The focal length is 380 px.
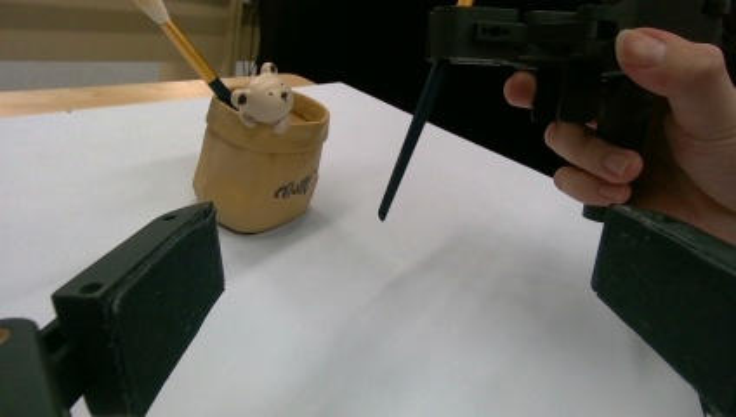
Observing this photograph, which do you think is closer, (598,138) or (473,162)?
(598,138)

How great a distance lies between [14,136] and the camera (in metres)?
0.269

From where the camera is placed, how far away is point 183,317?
0.074 m

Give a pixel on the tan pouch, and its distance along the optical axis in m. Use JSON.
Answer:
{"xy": [261, 171], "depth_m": 0.225}

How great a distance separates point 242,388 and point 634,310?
15.0cm

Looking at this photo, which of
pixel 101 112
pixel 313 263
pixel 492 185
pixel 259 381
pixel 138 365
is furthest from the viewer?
pixel 492 185

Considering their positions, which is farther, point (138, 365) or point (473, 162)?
point (473, 162)

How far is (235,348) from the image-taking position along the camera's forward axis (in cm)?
17.8

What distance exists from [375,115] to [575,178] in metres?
0.352

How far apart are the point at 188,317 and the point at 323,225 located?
204 millimetres

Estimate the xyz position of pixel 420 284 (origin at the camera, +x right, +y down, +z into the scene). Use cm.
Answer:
(3.6, 5.1, 25.5)

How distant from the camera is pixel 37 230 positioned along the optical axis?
8.03 inches

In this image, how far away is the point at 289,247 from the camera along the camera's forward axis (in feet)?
0.817

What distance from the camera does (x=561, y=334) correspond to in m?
0.250

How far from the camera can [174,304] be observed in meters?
0.071

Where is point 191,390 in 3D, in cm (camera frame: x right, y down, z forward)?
(-7.4, 7.6, 15.6)

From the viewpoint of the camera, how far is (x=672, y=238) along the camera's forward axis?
7.3 centimetres
